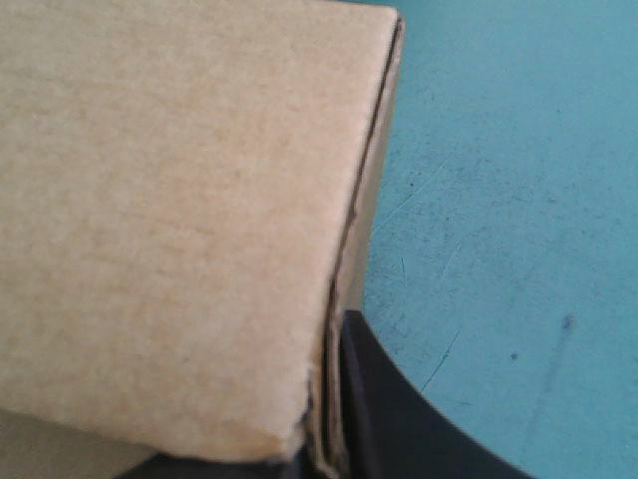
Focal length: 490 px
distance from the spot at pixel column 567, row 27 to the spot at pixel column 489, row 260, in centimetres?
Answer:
20.1 cm
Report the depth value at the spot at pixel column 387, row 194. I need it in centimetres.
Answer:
31.4 cm
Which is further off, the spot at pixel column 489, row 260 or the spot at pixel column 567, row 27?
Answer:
the spot at pixel column 567, row 27
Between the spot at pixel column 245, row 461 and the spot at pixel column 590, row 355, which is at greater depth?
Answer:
the spot at pixel column 590, row 355
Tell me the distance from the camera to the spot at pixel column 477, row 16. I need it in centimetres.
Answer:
37.4 cm
